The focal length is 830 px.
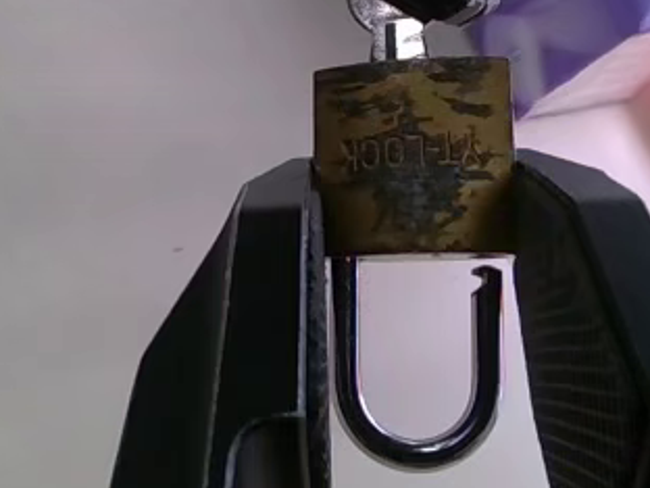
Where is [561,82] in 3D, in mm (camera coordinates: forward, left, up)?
(270, -78, 53)

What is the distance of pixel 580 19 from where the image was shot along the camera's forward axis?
25.6 centimetres

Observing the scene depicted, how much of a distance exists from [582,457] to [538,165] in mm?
33

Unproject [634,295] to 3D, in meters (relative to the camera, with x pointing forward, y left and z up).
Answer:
(0.069, -0.025, -0.004)

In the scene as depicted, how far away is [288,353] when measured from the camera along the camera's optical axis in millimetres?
66

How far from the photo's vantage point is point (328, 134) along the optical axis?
97 mm

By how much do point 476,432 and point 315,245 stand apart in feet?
0.128

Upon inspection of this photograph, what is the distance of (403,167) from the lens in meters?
0.095

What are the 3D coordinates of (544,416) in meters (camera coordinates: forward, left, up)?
(0.087, -0.022, -0.017)

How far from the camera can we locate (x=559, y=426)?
81mm

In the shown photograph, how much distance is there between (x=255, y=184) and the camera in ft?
0.300

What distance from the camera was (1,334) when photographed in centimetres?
18.1

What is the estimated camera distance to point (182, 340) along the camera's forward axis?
0.069 m

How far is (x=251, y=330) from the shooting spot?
6.8 cm

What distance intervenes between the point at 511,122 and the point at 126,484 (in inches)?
2.36
